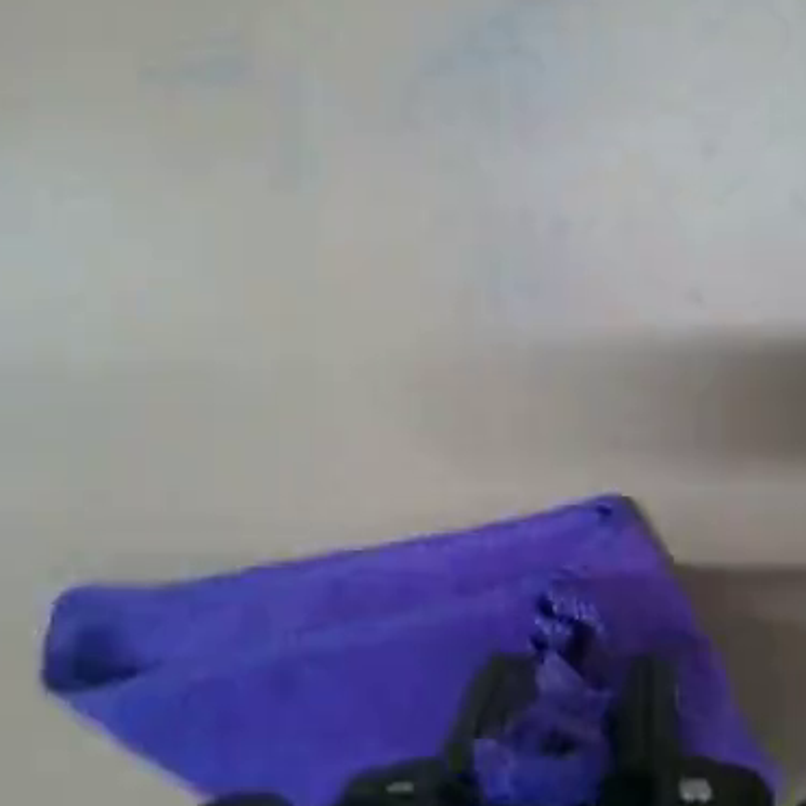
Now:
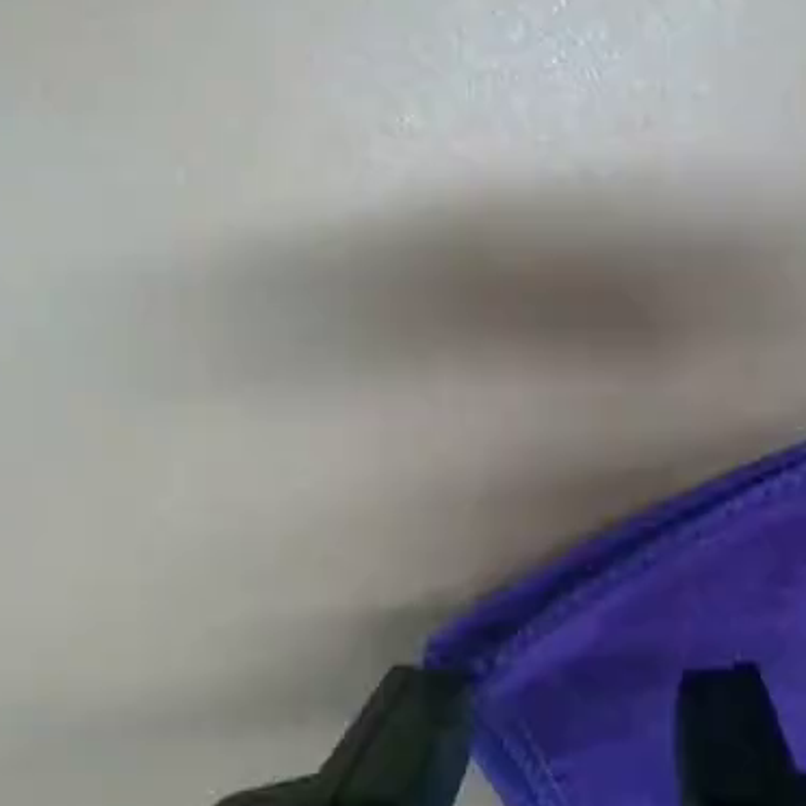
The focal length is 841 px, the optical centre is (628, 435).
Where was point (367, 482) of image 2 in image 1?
[37, 522]
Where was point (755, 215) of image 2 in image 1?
[260, 401]
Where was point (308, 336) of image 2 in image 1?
[13, 422]
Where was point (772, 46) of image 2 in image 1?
[271, 293]
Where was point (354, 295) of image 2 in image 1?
[37, 402]
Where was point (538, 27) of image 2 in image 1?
[141, 259]
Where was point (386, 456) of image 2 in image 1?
[49, 508]
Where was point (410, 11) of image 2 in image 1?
[75, 239]
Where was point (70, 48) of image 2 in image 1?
out of view
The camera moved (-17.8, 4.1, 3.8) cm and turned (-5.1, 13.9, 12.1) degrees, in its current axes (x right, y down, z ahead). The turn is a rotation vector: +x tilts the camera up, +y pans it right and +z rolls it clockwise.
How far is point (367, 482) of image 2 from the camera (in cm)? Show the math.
Same point in image 1: (37, 522)
Lens distortion: small
Corrected for the turn = (37, 522) rotated by (5.1, -13.9, -12.1) degrees = (-291, 632)
Shift in x = -291 - 367 = -658 px
Pixels from centre = -291 - 628 = -919 px
Depth = (focal length * move right - pixels from centre * move ahead) / shift = (841 * (-17.8) - (-919) * 3.8) / (-658) = (-14969.8 - (-3492.2)) / (-658) = -11477.6 / (-658) = 17.4 cm
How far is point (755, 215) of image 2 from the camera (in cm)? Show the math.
Same point in image 1: (260, 401)
Lens distortion: small
Corrected for the turn = (260, 401) rotated by (5.1, -13.9, -12.1) degrees = (-26, 429)
Shift in x = -26 - 755 = -781 px
Pixels from centre = -26 - 628 = -654 px
Depth = (focal length * move right - pixels from centre * move ahead) / shift = (841 * (-17.8) - (-654) * 3.8) / (-781) = (-14969.8 - (-2485.2)) / (-781) = -12484.6 / (-781) = 16.0 cm
